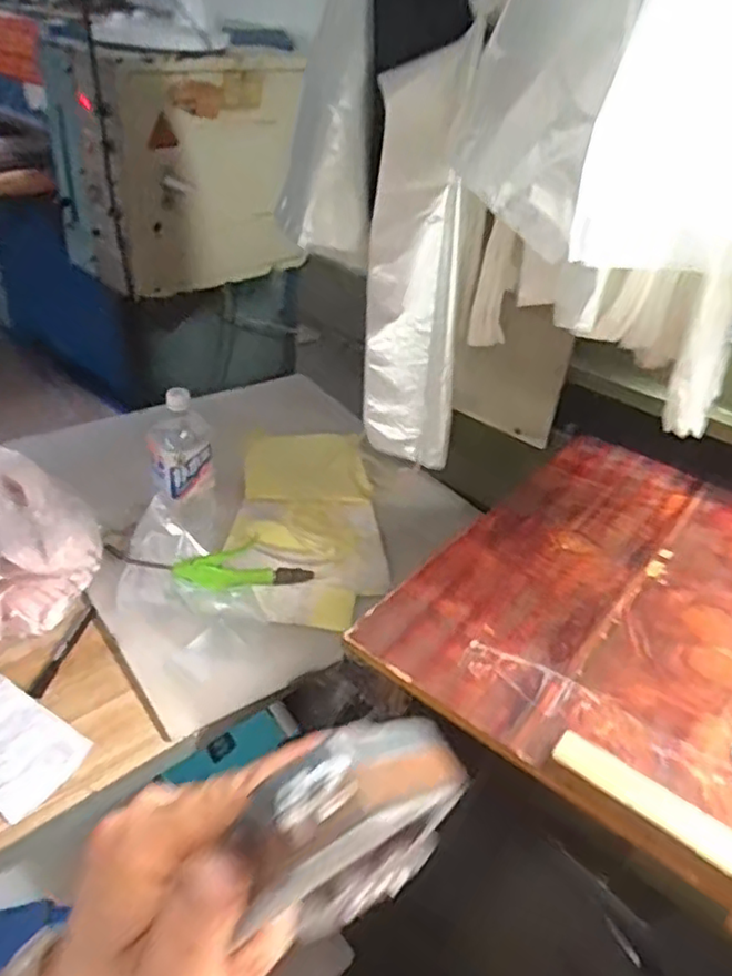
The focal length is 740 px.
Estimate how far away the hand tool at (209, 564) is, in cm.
97.9
